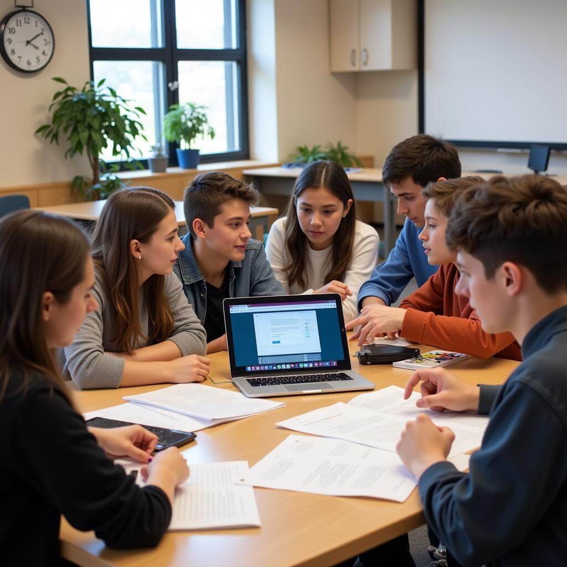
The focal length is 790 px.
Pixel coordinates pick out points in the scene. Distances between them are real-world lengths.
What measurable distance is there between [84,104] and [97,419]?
4.04 m

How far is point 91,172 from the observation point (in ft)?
18.8

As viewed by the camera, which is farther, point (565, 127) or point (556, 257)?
point (565, 127)

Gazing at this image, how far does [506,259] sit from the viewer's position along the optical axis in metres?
1.11

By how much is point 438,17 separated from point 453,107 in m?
0.77

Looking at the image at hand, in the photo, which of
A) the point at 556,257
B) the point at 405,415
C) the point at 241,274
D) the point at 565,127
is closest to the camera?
the point at 556,257

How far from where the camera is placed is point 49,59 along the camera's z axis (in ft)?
17.5

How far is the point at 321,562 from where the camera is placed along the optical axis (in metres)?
1.08

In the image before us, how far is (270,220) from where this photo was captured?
6320mm

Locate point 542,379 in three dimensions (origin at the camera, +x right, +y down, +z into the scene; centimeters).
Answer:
(34, 13, 104)

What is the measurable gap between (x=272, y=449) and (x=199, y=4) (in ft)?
18.6

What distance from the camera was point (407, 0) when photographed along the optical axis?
266 inches

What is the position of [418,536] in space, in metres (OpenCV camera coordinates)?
(0.42, 0.79, 2.47)

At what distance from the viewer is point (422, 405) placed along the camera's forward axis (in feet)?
5.26

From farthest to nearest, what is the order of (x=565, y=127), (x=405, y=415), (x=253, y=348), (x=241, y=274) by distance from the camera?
(x=565, y=127), (x=241, y=274), (x=253, y=348), (x=405, y=415)

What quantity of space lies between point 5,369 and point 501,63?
19.5 ft

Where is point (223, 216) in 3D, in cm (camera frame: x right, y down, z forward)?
(-19, -21, 246)

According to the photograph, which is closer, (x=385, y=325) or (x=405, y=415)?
(x=405, y=415)

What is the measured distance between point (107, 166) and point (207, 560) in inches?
201

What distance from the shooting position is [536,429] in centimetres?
103

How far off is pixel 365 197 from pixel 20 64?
8.63 ft

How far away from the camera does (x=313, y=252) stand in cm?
293

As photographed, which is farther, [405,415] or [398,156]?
[398,156]
